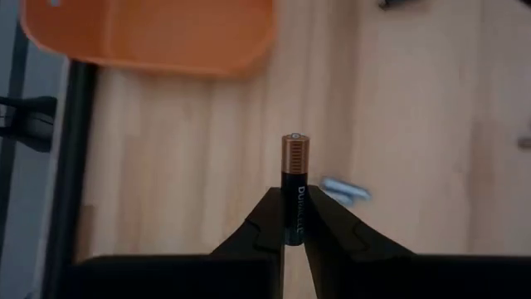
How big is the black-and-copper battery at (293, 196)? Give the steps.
Real size ≈ 4.0 cm
Edges: (293, 245), (295, 133)
Size in the image = sqrt((295 - 293)^2 + (245 - 133)^2) = 112 px
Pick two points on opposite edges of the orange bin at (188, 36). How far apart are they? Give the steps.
Real size ≈ 19.8 cm
Edges: (31, 38), (273, 38)
Size in the image = 273 - 31 = 242 px
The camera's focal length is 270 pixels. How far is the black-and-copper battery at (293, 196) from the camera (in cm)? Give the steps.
Depth = focal length * real size / size in the image = 270 * 4.0 / 112 = 9.6 cm
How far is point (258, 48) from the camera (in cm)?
26.7
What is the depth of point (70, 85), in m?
0.266
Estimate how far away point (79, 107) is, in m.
0.268
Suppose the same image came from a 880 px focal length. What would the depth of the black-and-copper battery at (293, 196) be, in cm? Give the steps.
Depth = focal length * real size / size in the image = 880 * 4.0 / 112 = 31.4 cm
